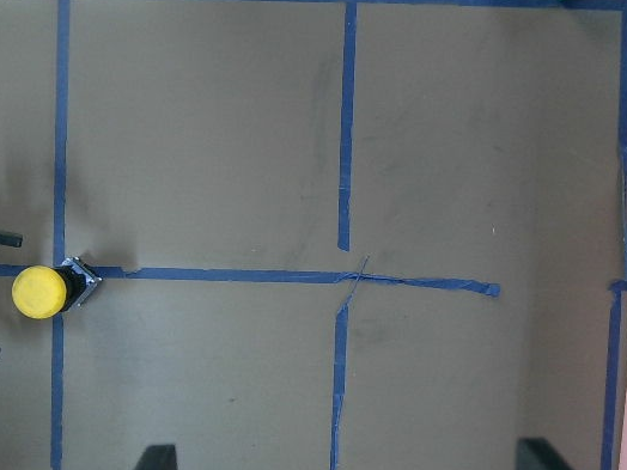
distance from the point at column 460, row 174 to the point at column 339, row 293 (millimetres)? approx. 144 millimetres
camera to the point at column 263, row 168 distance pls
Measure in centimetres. approx. 47 centimetres
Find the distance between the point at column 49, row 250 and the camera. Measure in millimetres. approx. 466 millimetres
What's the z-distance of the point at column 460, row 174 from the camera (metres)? approx. 0.47 metres
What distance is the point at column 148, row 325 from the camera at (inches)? approx. 19 inches
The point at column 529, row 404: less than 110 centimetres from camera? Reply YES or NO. YES
